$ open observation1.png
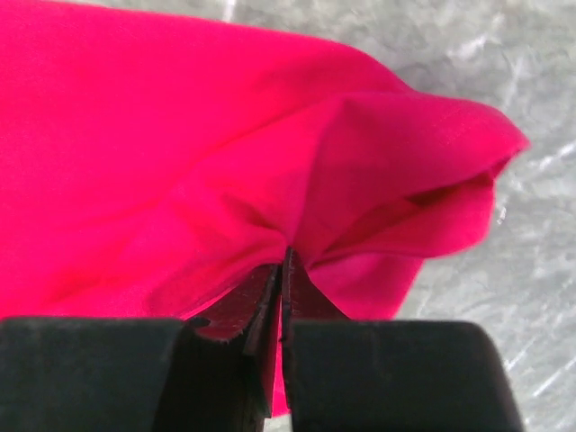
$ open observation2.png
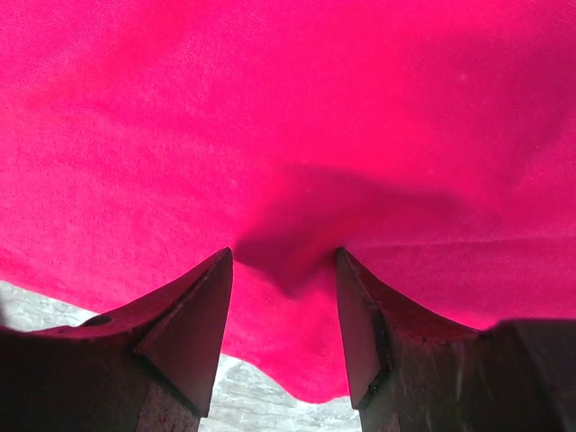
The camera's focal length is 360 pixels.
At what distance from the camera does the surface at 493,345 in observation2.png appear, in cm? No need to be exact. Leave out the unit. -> 3
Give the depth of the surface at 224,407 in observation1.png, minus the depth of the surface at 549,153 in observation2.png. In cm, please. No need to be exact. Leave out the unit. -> -6
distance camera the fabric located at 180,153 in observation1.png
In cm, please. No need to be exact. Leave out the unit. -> 14
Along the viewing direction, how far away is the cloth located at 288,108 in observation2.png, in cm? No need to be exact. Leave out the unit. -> 12
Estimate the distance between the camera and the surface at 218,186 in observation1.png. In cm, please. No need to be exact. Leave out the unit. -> 14
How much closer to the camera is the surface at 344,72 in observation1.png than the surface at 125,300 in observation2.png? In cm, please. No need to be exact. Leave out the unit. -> 5
